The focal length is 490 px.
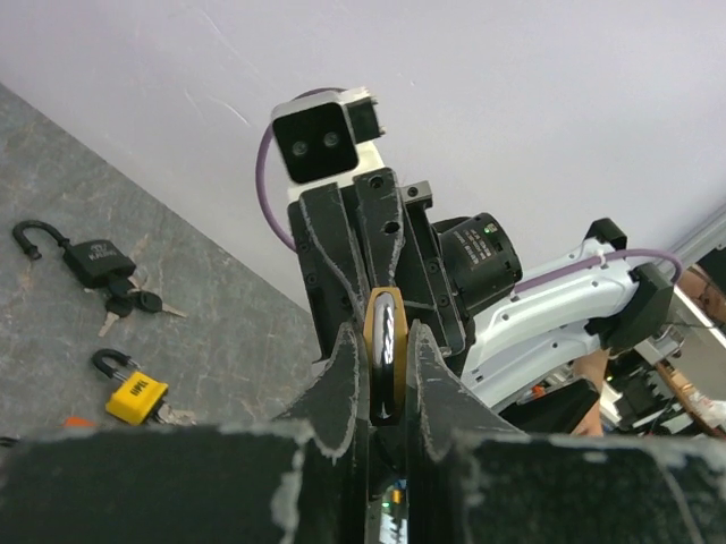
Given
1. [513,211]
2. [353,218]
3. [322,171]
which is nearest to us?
[353,218]

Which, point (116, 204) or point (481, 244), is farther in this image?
point (116, 204)

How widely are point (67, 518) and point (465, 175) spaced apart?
2.439 feet

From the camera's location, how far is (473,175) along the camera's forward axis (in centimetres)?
73.4

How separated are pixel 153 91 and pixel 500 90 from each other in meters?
0.496

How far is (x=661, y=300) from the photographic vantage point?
0.441 meters

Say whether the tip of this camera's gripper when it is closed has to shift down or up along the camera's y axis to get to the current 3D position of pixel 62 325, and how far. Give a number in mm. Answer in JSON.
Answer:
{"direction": "down", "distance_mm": 34}

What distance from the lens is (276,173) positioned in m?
0.762

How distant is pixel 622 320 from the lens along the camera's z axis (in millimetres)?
458

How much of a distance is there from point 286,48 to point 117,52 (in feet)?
0.784

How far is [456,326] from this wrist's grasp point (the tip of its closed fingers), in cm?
9.7

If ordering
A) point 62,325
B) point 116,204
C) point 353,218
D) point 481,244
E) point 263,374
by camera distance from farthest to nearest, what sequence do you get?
point 116,204 → point 263,374 → point 62,325 → point 481,244 → point 353,218

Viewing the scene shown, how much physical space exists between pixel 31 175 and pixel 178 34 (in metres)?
0.266

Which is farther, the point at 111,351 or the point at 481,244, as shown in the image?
the point at 111,351

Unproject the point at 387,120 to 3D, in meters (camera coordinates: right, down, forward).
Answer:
(0.036, -0.220, 0.712)

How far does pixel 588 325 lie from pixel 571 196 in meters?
0.320

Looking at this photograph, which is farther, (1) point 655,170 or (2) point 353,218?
(1) point 655,170

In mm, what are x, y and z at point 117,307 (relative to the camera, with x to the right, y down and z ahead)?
(-266, 39, 552)

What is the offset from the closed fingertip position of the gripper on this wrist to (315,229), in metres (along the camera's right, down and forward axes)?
(-0.031, -0.040, 0.094)

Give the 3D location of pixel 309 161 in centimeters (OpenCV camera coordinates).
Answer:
(-3.0, -6.2, 28.0)

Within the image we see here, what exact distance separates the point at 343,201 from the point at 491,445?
229 millimetres

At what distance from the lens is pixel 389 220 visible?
23.4cm

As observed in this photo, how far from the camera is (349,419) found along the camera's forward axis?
79 mm

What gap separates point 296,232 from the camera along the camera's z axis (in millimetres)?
265

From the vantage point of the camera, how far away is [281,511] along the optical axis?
0.031 metres

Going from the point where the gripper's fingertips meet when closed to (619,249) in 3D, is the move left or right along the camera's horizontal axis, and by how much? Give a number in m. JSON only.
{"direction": "right", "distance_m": 0.228}

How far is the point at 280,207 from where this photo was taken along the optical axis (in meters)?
0.789
